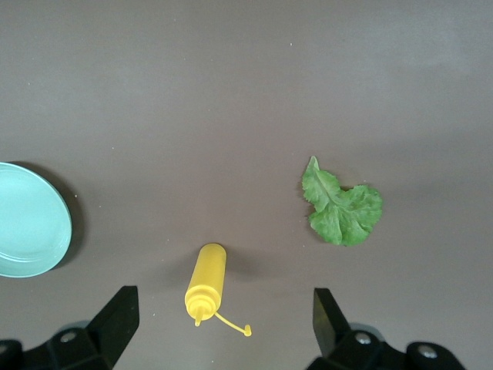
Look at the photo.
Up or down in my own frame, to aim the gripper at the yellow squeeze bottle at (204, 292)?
Go down.

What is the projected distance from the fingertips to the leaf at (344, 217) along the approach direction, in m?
It's 0.33m.

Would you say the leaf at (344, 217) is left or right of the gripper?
Easy: right.

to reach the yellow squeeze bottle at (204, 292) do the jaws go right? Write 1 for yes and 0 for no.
0

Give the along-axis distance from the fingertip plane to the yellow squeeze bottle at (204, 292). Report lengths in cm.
Around 21cm to go.

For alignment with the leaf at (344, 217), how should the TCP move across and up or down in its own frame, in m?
Go 0.17m right and 0.03m down.

